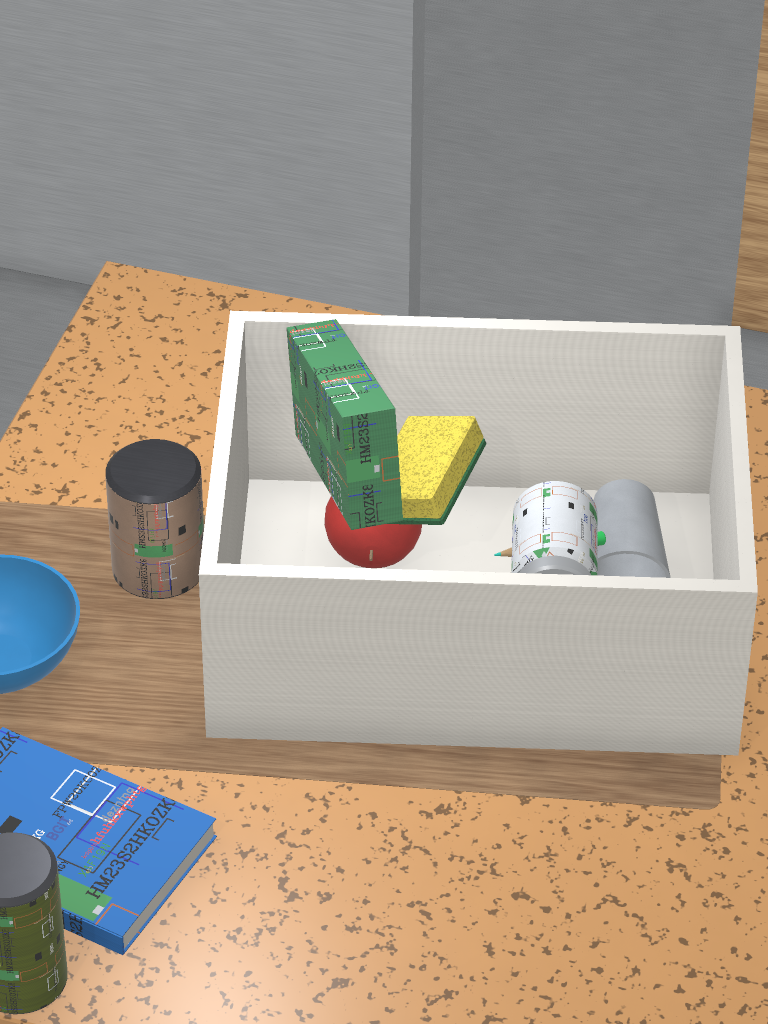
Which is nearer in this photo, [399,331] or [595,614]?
[595,614]

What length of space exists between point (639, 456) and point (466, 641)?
0.33m

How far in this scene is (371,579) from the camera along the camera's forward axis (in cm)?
229.4

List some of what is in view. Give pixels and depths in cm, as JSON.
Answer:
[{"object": "box", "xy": [345, 424], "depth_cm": 235.3}, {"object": "sponge", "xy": [435, 464], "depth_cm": 246.0}]

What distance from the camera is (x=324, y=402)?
240.5cm

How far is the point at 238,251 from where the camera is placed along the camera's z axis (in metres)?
3.81

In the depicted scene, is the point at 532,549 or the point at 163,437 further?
the point at 163,437

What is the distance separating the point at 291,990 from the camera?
2.23 meters

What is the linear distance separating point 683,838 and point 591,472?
37.9 centimetres

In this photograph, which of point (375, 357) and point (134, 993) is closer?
point (134, 993)

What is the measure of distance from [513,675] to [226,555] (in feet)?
0.77

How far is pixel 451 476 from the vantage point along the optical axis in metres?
2.46

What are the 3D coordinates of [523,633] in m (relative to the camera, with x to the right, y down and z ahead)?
(0.101, 0.088, 2.324)

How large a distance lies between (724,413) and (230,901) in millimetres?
549

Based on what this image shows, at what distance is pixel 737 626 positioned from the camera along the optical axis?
231.1cm

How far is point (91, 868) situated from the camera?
228.9 centimetres

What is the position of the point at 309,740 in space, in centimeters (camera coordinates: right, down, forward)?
(-5.6, 17.2, 241.0)

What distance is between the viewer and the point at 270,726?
94.53 inches
